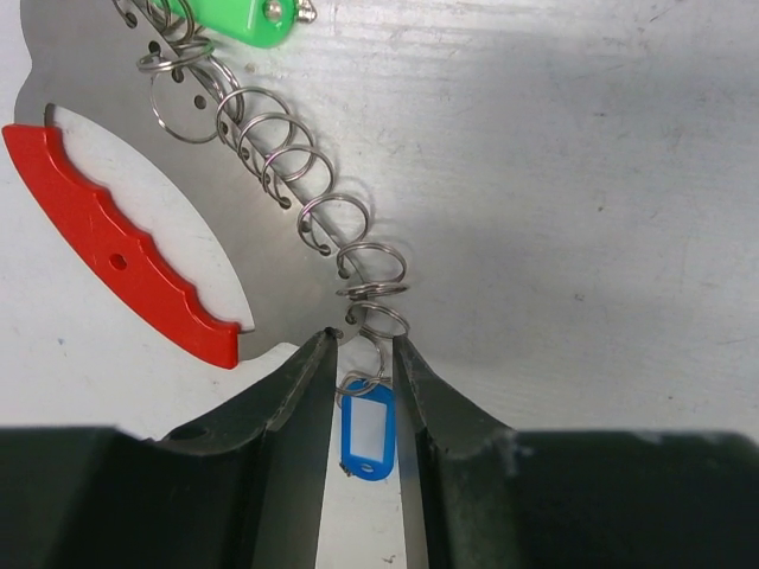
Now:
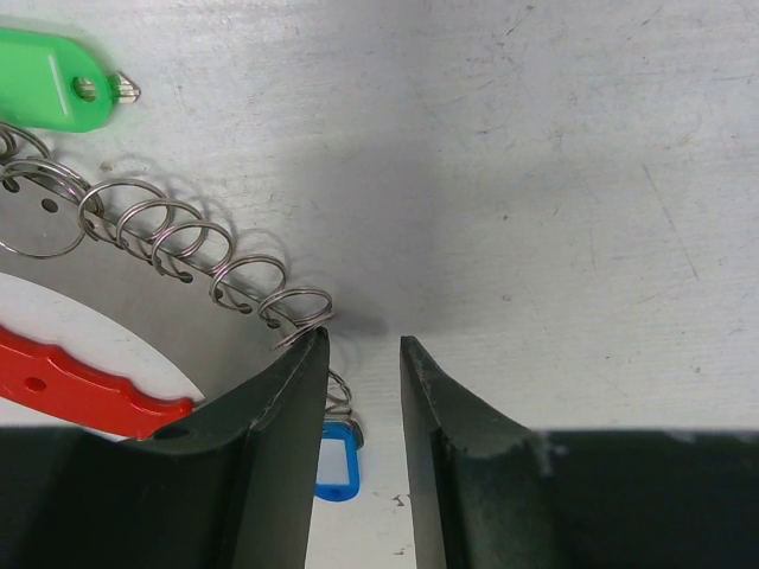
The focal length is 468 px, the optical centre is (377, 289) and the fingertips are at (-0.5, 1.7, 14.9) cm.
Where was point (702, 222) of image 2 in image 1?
out of view
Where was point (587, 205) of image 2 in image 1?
[689, 217]
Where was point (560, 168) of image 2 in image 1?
[670, 170]
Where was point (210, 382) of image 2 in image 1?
[265, 312]
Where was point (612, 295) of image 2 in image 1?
[692, 326]
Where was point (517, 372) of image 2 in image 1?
[569, 386]
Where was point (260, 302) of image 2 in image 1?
[339, 247]
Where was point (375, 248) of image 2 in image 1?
[463, 209]
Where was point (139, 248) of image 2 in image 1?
[252, 160]
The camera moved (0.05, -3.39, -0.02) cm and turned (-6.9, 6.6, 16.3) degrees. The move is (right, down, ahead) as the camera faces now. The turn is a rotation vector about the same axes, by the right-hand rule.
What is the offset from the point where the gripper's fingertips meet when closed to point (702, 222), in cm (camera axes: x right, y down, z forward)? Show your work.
In image 1: out of view, so can't triangulate
Depth by eye ≈ 14.0 cm
Right of the camera ≈ 9.9 cm
Down from the camera ≈ -2.1 cm
From the fingertips = (right, down, depth) − fingertips = (9.9, -2.1, 14.0) − (-0.5, 1.7, 14.9) = (10.4, -3.8, -0.9) cm
Between the fingers? no
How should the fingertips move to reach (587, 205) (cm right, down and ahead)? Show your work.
In image 1: (689, 217)
Lens distortion: small
Corrected for the turn = (689, 217) rotated by (6.9, -6.6, -16.3) degrees = (588, 89)
Disparity in y = 89 − 205 = -116 px
Pixels from centre = 89 − 289 = -200 px
Depth = (focal length × move down − pixels from centre × move ahead) ÷ disparity = (468 × (-3.39) − (-200) × (-0.02)) ÷ (-116) = (-1586.52 − 4) ÷ (-116) = -1590.52 ÷ (-116) = 13.7 cm
Right of the camera = (x − centre x) × depth ÷ focal length = (587 − 377) × 13.7 ÷ 468 = 6.1 cm
Down from the camera = (y − centre y) × depth ÷ focal length = (205 − 289) × 13.7 ÷ 468 = -2.5 cm
From the fingertips = (right, down, depth) − fingertips = (6.1, -2.5, 13.7) − (-0.5, 1.7, 14.9) = (6.6, -4.2, -1.2) cm
Between the fingers? no
